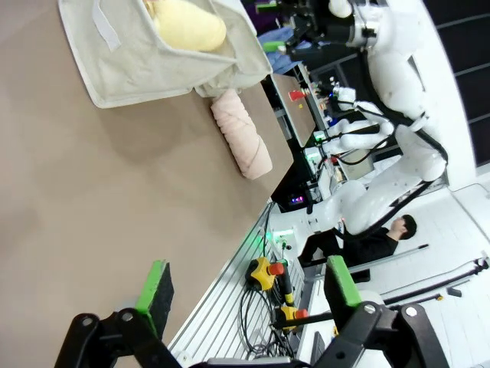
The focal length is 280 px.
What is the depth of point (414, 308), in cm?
8.6
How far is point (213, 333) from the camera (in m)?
0.601
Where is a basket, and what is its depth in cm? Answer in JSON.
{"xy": [129, 61], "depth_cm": 30.0}
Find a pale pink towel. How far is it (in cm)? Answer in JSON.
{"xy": [241, 132], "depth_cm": 62.4}
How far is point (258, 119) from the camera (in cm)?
91.7
